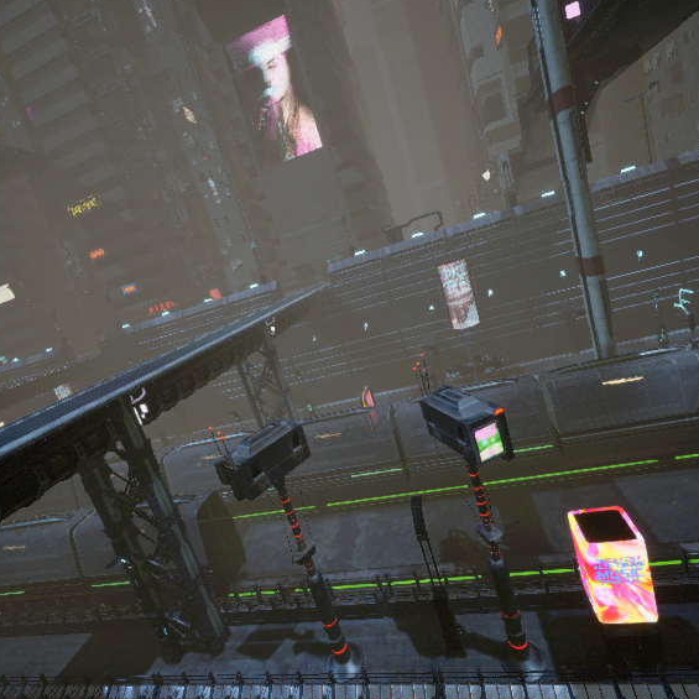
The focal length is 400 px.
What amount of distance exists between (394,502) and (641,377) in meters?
15.2

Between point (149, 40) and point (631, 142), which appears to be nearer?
point (149, 40)

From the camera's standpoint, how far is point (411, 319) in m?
38.9

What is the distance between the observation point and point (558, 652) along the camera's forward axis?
44.1 feet

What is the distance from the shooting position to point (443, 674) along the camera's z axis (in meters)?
13.8

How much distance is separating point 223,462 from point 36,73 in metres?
64.4

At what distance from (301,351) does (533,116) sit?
96.0ft

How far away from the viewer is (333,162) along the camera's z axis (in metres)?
48.0

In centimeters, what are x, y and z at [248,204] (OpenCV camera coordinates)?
(-1522, -2169, 5823)

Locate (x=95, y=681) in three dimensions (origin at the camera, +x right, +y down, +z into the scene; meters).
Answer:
(-11.13, 14.50, 17.56)

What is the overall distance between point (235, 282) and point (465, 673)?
49690mm

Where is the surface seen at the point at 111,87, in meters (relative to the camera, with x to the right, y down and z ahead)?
(-31.22, -34.46, 50.27)

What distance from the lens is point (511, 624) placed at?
12926 millimetres

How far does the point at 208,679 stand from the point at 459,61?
72.2 metres

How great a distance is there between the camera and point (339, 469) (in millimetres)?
24464

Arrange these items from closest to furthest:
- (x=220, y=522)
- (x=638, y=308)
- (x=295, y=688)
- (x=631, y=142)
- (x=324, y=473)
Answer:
(x=295, y=688) < (x=220, y=522) < (x=324, y=473) < (x=638, y=308) < (x=631, y=142)

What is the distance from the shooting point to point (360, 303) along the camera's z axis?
39.2 metres

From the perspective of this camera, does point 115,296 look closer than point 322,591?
No

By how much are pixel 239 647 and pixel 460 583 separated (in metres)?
9.94

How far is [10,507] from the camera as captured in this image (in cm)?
1065

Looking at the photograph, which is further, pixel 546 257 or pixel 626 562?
pixel 546 257

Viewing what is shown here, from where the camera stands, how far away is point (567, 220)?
111 ft

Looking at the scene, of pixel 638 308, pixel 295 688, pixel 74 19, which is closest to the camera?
pixel 295 688
